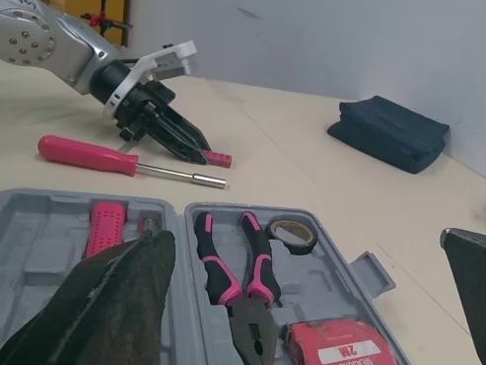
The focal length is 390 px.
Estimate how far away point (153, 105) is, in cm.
40.6
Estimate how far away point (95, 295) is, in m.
0.06
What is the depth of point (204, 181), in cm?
39.2
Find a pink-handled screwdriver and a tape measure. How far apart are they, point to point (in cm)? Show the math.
Pink-handled screwdriver: pixel (57, 149), depth ≈ 34.7 cm
Tape measure: pixel (346, 363), depth ≈ 21.7 cm
Gap across the image ≈ 27.5 cm
Depth gap = 34.7 - 21.7 = 13.0 cm
Straight-line distance = sqrt(gap across the image^2 + depth gap^2) = sqrt(27.5^2 + 13.0^2) = 30.4 cm
